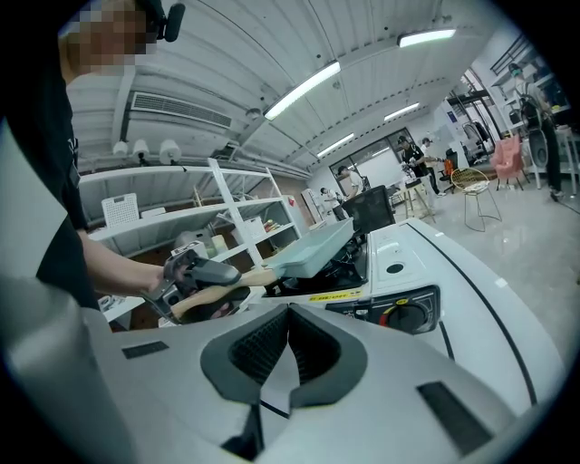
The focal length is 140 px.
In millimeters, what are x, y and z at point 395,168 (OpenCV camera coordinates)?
(3690, -2341, 3848)

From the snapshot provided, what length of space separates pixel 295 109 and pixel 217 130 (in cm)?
153.1

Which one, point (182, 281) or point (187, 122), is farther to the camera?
point (187, 122)

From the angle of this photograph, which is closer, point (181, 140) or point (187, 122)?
point (187, 122)

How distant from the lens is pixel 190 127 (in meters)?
1.166

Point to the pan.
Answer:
[314, 247]

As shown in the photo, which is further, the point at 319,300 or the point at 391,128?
the point at 391,128

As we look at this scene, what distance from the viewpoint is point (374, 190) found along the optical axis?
4.069 feet

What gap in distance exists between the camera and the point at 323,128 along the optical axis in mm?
3015

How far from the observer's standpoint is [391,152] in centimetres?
377.8

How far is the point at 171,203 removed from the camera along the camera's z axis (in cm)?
124.4

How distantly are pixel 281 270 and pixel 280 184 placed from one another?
377.4 centimetres

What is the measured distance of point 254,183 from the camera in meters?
2.029

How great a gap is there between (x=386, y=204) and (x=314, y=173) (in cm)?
391.9

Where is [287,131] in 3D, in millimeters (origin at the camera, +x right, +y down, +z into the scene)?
(-66, -2305, 2651)

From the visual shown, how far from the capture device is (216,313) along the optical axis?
0.567ft

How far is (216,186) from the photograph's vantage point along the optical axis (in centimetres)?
155.9

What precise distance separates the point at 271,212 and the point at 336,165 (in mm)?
3687
